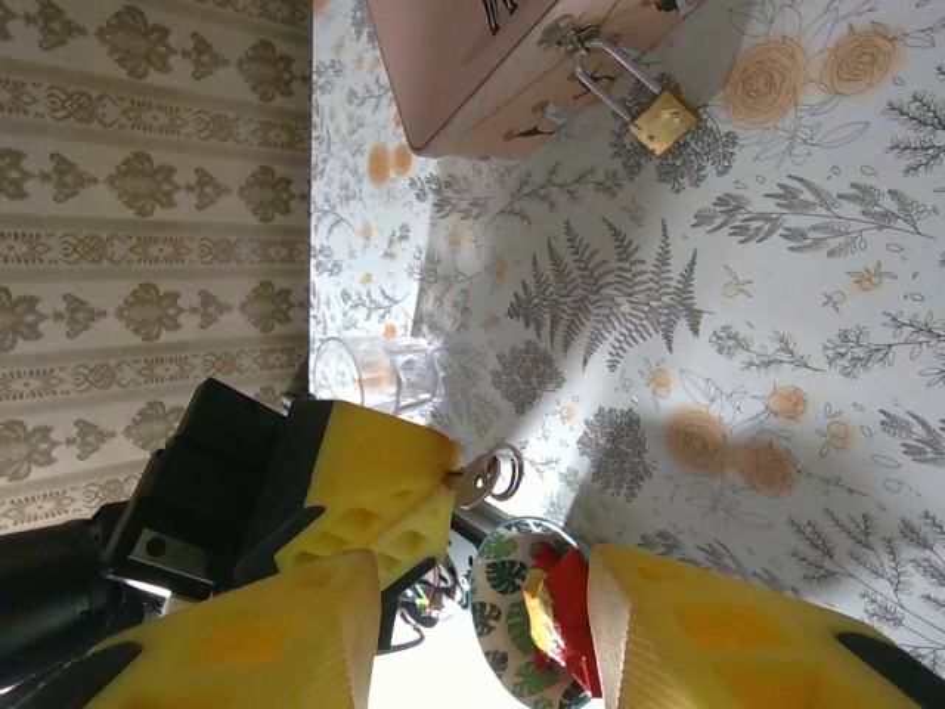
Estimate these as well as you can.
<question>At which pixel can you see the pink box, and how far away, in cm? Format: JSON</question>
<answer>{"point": [488, 61], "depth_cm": 31.2}</answer>
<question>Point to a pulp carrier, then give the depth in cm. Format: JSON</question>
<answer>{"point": null, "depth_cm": null}</answer>
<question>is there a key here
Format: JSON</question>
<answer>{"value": true}</answer>
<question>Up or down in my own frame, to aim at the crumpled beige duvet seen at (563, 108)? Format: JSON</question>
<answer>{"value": null}</answer>
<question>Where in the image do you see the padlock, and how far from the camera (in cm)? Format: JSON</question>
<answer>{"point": [663, 121], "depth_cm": 31.0}</answer>
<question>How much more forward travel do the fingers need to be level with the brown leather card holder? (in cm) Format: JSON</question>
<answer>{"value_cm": null}</answer>
